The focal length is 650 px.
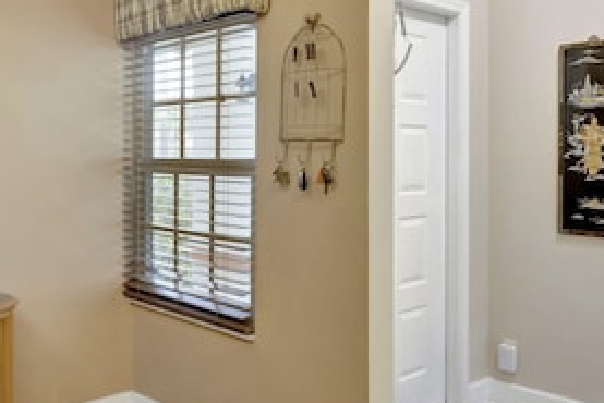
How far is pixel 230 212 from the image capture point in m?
2.81

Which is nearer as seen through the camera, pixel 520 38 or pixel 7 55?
pixel 7 55

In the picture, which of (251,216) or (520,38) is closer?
(251,216)

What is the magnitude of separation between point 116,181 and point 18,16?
908 millimetres

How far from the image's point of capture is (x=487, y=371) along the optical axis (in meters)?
3.68

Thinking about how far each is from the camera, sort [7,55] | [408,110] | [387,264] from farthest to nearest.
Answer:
1. [408,110]
2. [7,55]
3. [387,264]

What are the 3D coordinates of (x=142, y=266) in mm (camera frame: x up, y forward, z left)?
(-328, 3241, 815)

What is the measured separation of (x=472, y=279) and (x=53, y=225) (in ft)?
7.15

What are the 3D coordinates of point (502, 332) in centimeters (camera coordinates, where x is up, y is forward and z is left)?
(-70, 364, -107)

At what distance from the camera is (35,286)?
2.92 metres

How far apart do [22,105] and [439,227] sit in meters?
2.18

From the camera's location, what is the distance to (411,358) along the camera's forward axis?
3.38 m

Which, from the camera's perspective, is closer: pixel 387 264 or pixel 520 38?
pixel 387 264

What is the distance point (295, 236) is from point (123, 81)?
1.34 m

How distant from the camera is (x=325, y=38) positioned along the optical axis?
2.32 metres

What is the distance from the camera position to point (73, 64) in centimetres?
299

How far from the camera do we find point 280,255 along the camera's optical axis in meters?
2.55

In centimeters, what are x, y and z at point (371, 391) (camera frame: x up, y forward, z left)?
(-64, 227, -23)

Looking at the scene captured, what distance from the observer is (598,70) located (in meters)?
3.22

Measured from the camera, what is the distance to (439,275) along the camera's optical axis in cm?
352

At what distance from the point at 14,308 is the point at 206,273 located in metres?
0.83

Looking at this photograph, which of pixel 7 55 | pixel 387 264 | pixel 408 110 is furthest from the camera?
pixel 408 110

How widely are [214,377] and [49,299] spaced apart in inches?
34.1
